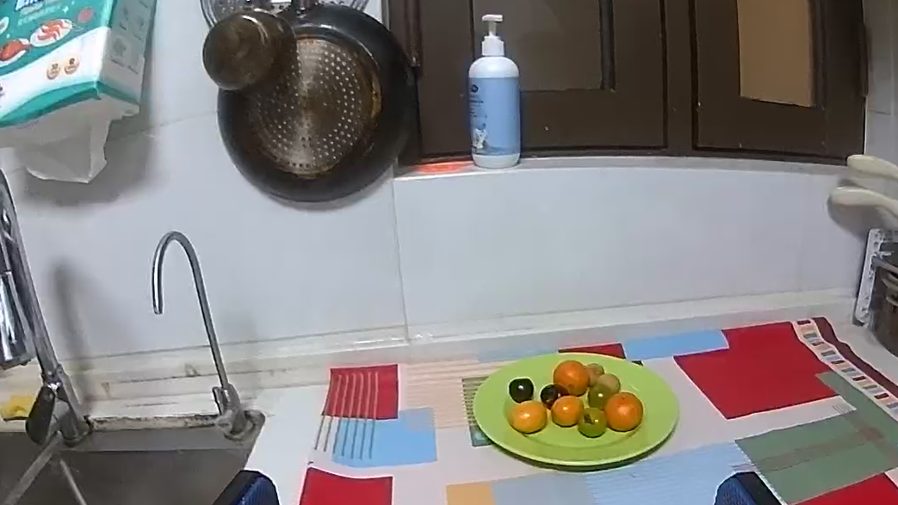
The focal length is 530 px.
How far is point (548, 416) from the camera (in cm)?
56.4
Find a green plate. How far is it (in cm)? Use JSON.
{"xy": [557, 446], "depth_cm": 51.3}
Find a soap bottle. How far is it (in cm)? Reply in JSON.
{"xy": [495, 88], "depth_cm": 57.1}
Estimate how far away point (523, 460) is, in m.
0.505
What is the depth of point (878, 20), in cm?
59.4
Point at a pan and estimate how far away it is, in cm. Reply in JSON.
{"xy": [318, 131], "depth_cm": 51.8}
